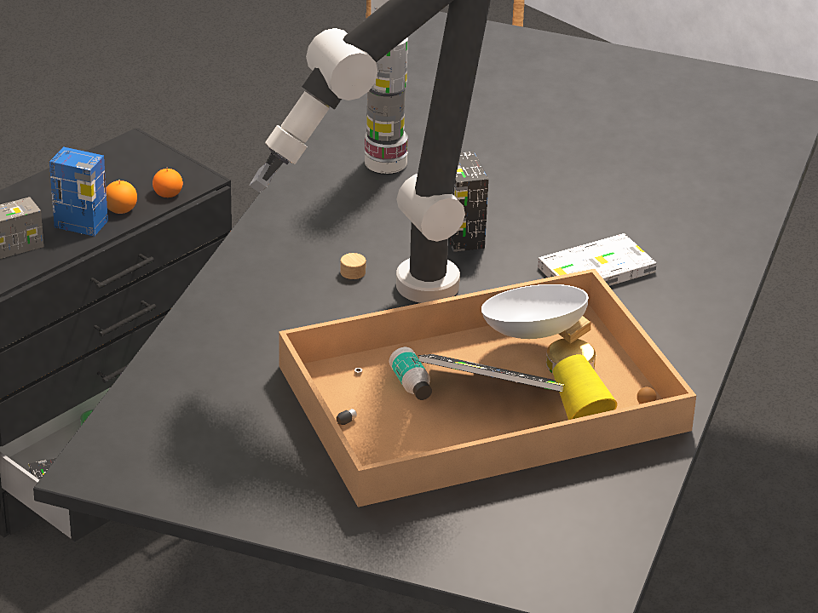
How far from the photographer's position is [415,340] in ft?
12.801

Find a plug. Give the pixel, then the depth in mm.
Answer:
(346, 416), 3688 mm

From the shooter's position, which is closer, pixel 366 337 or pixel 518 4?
pixel 366 337

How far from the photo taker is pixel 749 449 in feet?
16.763

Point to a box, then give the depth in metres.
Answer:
[602,257], 4.101 metres

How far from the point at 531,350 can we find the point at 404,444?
0.354 metres

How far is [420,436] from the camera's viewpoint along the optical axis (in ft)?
12.073

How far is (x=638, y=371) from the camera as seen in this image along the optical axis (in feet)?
12.615

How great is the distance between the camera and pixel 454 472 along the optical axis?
3566 millimetres

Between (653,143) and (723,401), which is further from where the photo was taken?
(723,401)

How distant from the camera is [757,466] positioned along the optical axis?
16.597 ft

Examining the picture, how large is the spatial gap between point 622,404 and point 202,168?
1.465m

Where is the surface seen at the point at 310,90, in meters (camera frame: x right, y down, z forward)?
(-0.165, -0.362, 3.695)

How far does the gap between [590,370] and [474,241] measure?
1.771ft

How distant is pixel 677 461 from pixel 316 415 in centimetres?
60.4

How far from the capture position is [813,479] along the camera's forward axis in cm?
502.4

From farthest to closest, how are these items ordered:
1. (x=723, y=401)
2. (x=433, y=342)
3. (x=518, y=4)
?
(x=518, y=4) → (x=723, y=401) → (x=433, y=342)

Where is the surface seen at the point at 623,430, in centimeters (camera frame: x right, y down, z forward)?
(35.6, 20.6, 365.6)

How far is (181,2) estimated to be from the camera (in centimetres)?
686.0
